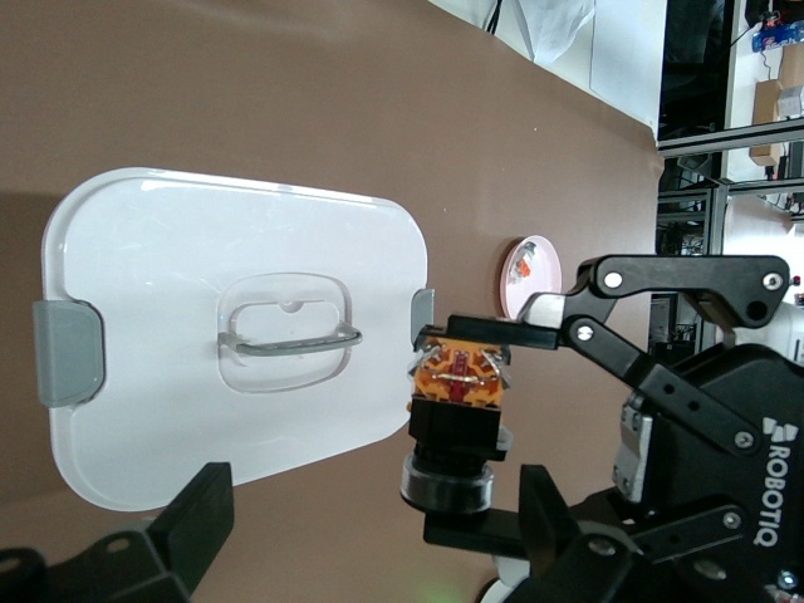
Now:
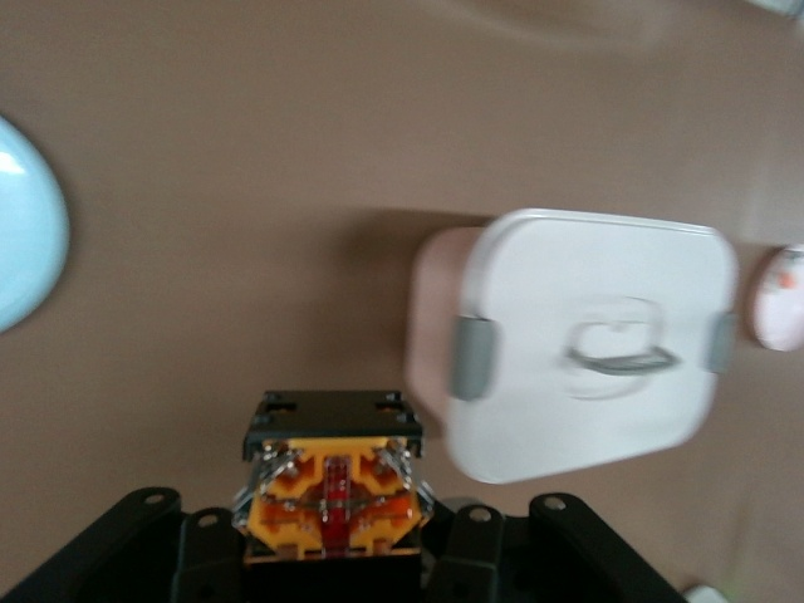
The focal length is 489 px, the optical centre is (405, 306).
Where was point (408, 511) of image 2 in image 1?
on the gripper
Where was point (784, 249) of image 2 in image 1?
[522, 241]
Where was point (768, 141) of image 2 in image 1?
[487, 140]
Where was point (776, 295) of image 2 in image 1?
[518, 283]
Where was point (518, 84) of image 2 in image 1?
[184, 58]
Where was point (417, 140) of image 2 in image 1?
[41, 109]
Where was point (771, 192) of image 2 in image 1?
[500, 188]
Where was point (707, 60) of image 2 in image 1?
[411, 58]
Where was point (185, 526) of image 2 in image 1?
on the gripper
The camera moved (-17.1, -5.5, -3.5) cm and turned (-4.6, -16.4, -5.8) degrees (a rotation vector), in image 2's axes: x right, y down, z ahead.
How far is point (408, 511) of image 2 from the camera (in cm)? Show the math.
Same point in image 1: it moves with the camera, so can't triangulate
Estimated depth ≈ 10.4 cm
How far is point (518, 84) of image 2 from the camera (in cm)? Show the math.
Same point in image 1: (184, 58)
Lens distortion: small
Corrected for the turn = (184, 58) rotated by (4.6, 16.4, 5.8) degrees = (357, 14)
Parallax in x = 357 − 518 = -161 px
Pixels from centre = 357 − 405 = -48 px
Depth = (focal length × move right − pixels from centre × move ahead) / parallax = (489 × (-17.1) − (-48) × (-3.5)) / (-161) = (-8361.9 − 168) / (-161) = -8529.9 / (-161) = 53.0 cm
